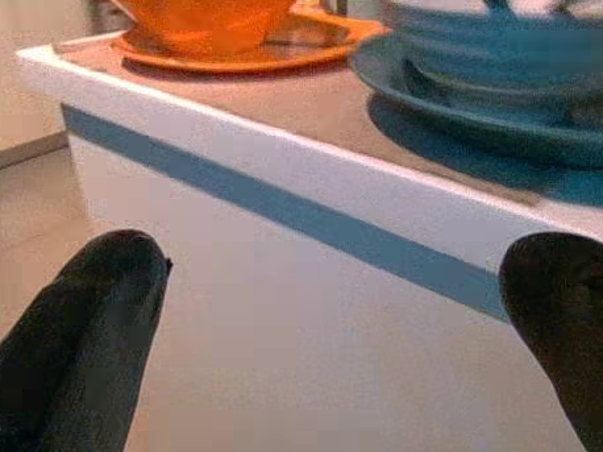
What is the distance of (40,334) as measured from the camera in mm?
66

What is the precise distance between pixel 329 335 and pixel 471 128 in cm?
17.9

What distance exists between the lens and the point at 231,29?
15.66 inches

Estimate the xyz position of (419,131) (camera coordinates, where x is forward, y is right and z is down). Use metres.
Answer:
(0.279, 0.062, -0.050)

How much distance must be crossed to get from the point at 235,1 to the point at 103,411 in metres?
0.352

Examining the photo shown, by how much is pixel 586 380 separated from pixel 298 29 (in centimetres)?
47.2

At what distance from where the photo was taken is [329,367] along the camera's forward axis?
1.248 ft

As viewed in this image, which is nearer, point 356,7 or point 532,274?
point 532,274

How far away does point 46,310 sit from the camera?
7.0 cm

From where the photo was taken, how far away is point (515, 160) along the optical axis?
9.56 inches

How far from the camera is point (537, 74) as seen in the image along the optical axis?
0.791 ft

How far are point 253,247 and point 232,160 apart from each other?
75mm

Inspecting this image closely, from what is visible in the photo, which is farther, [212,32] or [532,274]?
[212,32]

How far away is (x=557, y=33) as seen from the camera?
218mm

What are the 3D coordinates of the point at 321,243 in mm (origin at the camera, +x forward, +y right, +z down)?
(326, 12, 10)

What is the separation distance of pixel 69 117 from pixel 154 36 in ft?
0.408

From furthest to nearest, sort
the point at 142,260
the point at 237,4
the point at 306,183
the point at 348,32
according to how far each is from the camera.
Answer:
the point at 348,32, the point at 237,4, the point at 306,183, the point at 142,260

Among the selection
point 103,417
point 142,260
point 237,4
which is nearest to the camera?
point 103,417

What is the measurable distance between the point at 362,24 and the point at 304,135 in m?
0.257

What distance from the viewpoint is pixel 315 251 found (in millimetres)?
333

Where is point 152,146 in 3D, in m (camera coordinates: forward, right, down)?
(0.410, -0.116, -0.061)

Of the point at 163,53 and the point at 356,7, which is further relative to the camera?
the point at 356,7

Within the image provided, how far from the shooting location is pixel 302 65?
405 millimetres
